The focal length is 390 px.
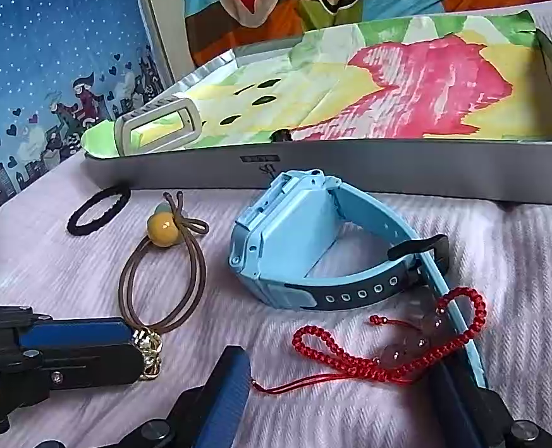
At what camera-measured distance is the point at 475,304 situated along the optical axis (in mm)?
96

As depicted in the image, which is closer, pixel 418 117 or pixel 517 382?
pixel 517 382

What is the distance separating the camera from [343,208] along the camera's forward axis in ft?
0.529

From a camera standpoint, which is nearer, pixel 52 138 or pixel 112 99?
pixel 52 138

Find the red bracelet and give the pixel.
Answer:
(389, 345)

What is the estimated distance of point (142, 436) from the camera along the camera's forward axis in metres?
0.073

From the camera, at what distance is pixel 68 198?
0.965 ft

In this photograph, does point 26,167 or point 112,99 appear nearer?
point 26,167

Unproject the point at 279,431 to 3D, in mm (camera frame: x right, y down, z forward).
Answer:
(-1, 64, 108)

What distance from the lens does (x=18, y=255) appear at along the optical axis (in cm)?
24.1

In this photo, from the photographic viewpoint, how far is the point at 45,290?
207 mm

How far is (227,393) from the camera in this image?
9.3cm

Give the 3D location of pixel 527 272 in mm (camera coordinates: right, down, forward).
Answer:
(85, 16, 111)

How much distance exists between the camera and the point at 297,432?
10.5 cm

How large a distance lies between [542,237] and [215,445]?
12.9cm

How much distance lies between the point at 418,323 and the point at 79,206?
26.5 cm

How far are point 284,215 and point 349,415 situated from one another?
75 mm

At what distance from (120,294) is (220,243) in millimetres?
60
